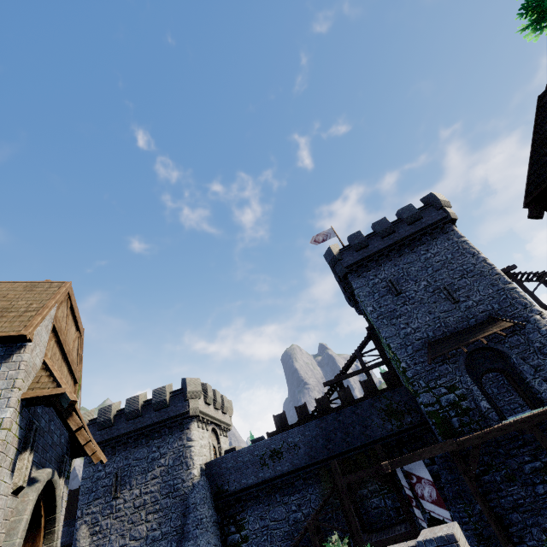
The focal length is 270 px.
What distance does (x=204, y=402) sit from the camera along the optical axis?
2609cm

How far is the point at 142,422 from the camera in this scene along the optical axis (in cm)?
2381

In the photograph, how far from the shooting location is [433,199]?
24438 mm

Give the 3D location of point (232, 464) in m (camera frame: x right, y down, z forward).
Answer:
(-3.37, 15.54, 22.25)

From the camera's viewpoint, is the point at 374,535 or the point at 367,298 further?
the point at 367,298

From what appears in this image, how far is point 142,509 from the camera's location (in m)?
20.6

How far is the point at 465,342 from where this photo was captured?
18469 mm

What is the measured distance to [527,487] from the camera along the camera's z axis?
46.7 ft

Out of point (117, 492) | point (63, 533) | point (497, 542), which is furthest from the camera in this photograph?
point (63, 533)

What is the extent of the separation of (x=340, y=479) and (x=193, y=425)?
12915mm

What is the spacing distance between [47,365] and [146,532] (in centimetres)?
2144

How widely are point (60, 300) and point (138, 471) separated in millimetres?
21180

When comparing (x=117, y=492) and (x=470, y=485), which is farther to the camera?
(x=117, y=492)

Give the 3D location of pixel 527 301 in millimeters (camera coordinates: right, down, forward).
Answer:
(17344, 1895, 18656)

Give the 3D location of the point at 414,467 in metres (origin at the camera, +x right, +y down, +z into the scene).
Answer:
(7.75, 10.65, 14.98)

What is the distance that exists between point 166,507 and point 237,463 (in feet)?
18.8

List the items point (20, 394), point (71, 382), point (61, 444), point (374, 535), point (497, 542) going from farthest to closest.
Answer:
point (374, 535) > point (497, 542) > point (71, 382) > point (61, 444) > point (20, 394)

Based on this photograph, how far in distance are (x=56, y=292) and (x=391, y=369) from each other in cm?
2320

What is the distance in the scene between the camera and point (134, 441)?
23.4 metres

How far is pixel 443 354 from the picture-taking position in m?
18.8

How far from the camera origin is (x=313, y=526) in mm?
16391

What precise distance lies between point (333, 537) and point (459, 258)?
21300 mm

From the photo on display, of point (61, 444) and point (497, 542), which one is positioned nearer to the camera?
point (61, 444)
